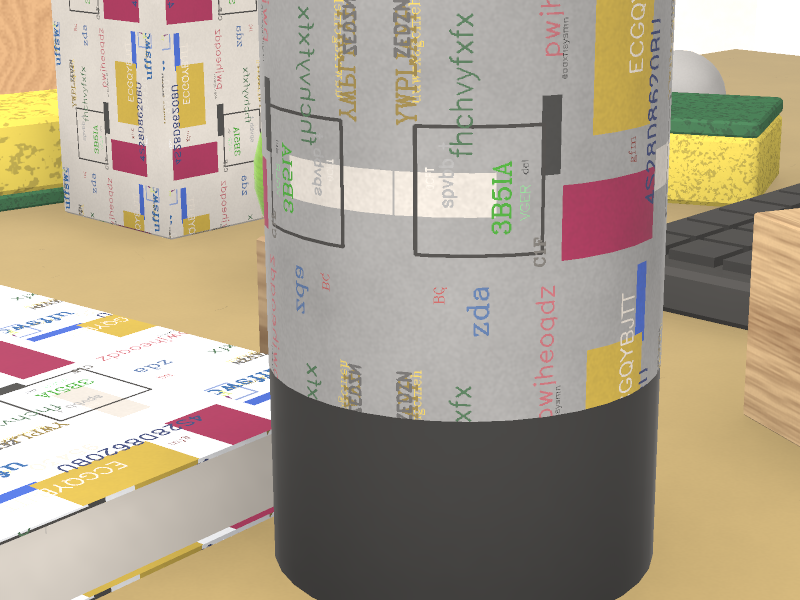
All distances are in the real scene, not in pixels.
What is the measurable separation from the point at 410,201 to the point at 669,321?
0.218m

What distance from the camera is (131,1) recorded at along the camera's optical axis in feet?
1.832

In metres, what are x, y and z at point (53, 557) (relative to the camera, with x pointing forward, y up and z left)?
(0.296, -0.047, 0.063)

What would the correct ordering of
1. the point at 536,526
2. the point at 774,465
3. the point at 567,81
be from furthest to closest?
the point at 774,465 > the point at 536,526 > the point at 567,81

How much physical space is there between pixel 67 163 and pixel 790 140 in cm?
33.6

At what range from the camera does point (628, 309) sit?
0.940 feet

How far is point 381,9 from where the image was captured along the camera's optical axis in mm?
263

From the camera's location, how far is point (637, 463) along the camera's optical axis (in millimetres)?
300

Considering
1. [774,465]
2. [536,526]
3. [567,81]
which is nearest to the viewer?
[567,81]

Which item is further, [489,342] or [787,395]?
[787,395]

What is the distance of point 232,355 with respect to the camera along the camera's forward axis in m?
0.382

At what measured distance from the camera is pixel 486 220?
269 mm

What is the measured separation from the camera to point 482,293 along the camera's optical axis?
0.273 metres

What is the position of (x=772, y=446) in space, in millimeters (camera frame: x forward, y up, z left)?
(376, -34, -87)

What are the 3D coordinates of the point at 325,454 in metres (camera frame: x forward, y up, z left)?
(0.292, -0.028, 0.013)

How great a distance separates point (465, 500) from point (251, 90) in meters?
0.328

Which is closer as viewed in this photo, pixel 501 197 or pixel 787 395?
pixel 501 197

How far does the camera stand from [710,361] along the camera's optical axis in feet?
1.433

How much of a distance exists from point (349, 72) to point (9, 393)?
5.18 inches

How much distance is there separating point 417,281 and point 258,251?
0.430 ft

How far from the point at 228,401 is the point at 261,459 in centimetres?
2.0

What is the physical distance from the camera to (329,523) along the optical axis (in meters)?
0.295

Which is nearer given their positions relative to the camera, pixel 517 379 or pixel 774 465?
pixel 517 379
